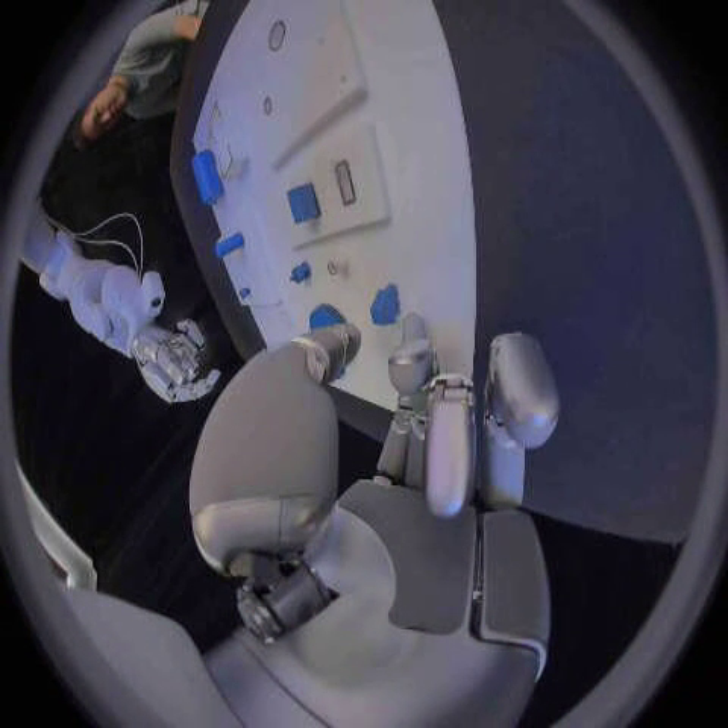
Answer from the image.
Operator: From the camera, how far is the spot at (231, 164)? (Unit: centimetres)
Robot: 14.9 centimetres
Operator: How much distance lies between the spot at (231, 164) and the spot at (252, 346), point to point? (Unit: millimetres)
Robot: 404 millimetres
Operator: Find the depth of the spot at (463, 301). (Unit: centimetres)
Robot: 12.4 centimetres
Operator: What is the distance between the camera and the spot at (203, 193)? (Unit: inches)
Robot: 7.6 inches
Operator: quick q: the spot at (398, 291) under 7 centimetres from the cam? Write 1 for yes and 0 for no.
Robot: 0
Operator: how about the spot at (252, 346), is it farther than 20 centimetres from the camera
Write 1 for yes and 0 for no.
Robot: 1
